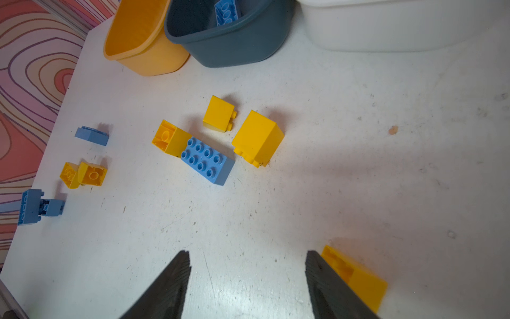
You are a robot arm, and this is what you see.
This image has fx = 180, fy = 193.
Q1. Which direction, left or right, in the image should the yellow brick at pixel (365, 284) be carried to place it onto the blue lego at pixel (206, 160)?
A1. left

Q2. Would a coin placed midway between the blue brick at pixel (229, 12) and the yellow brick at pixel (365, 284) be on the right of the yellow brick at pixel (365, 284) in the photo?
A2. no

Q3. If the photo were flipped upside down, which of the yellow brick at pixel (365, 284) or the blue brick at pixel (229, 12) would end up nearer the top edge?
A3. the yellow brick

Q4. If this photo were rotated 180 degrees, which would then sit nearer the bottom edge, the yellow brick at pixel (365, 284) or the blue brick at pixel (229, 12)?
A4. the blue brick

Q5. Would the camera flash's light be weaker by the time it reached the blue lego at pixel (206, 160) than at the yellow brick at pixel (365, 284)?
A5. yes

